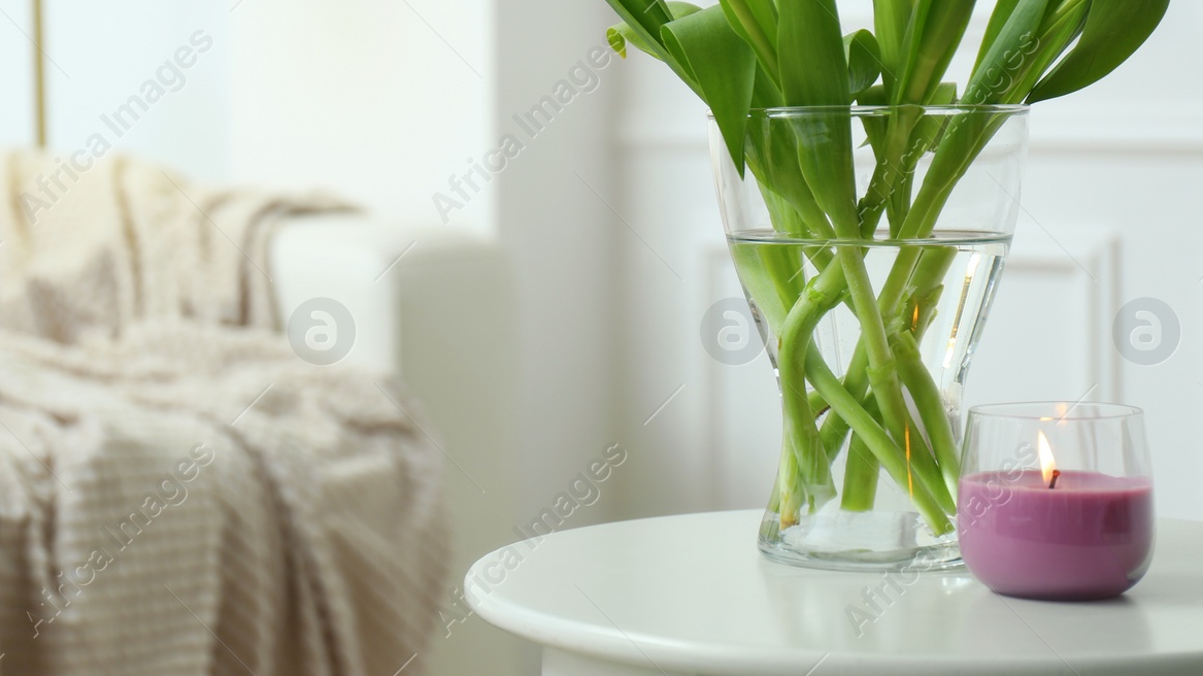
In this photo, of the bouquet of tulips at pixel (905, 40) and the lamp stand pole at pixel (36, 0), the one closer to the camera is the bouquet of tulips.
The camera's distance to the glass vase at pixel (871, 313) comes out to 1.0 metres.
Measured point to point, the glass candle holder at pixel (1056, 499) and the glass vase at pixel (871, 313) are 0.1 metres apart.
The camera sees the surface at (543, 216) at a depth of 2.3 metres.
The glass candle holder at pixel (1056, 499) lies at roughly 0.9 metres from the camera.
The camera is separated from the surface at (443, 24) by 2.3 metres.
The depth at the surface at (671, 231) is 2.3 metres.
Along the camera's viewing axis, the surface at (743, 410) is 2.2 metres out.
